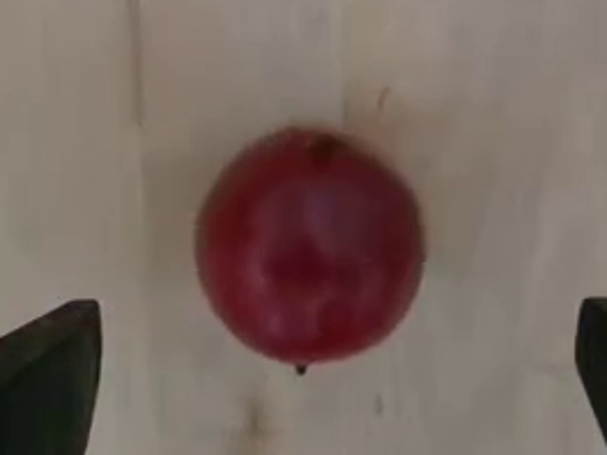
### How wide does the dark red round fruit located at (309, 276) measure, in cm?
About 4.7 cm

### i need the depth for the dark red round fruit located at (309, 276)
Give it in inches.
About 5.7 in

